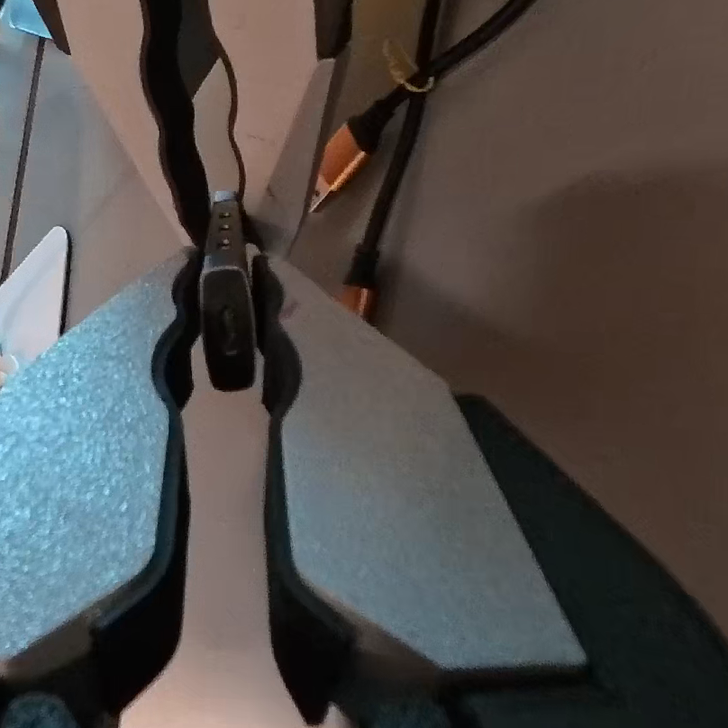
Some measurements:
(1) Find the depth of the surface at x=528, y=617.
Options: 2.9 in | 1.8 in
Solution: 2.9 in
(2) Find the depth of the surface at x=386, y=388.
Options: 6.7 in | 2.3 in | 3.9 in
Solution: 3.9 in
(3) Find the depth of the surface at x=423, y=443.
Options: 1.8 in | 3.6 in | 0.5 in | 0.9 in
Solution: 3.6 in
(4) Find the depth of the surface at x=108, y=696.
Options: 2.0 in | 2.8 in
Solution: 2.8 in
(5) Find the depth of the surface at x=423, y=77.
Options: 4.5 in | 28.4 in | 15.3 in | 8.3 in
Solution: 8.3 in
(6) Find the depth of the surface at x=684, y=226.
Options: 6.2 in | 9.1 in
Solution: 6.2 in
